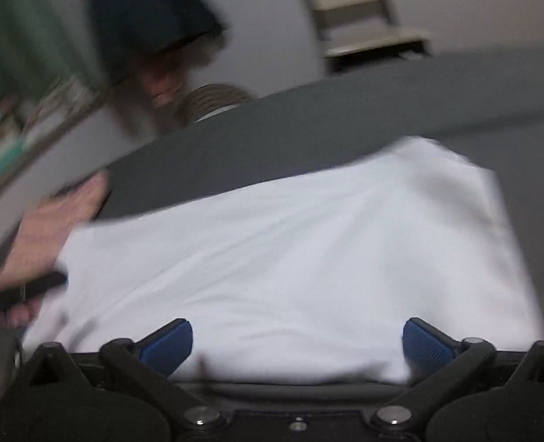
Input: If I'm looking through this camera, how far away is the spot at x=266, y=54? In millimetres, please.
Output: Roughly 1532 millimetres from the viewpoint.
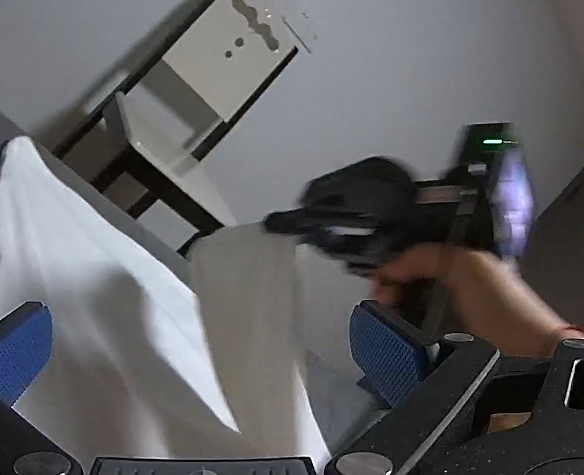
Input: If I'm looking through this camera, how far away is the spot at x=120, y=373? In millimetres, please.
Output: Roughly 357 millimetres from the viewpoint.
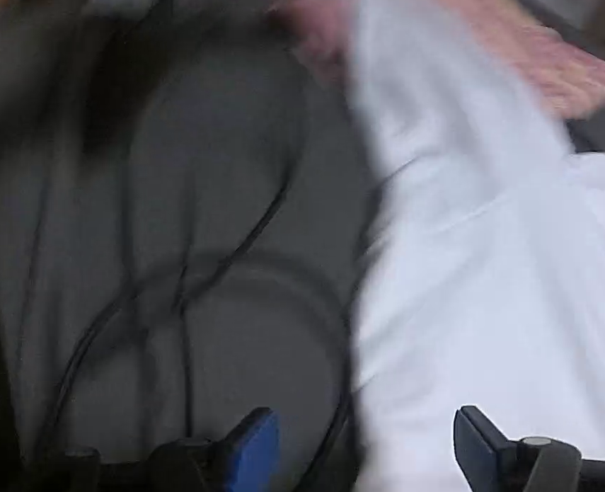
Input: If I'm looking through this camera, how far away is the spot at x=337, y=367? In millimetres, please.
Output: Roughly 226 millimetres from the viewpoint.
